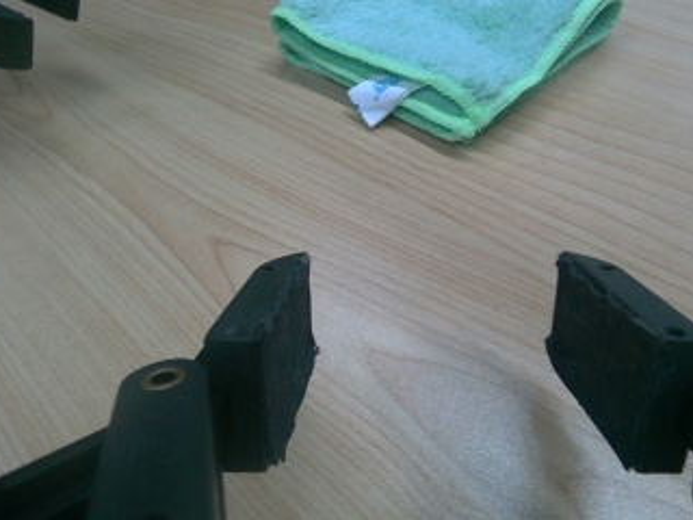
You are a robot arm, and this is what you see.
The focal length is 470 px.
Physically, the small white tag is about 2 cm in length.
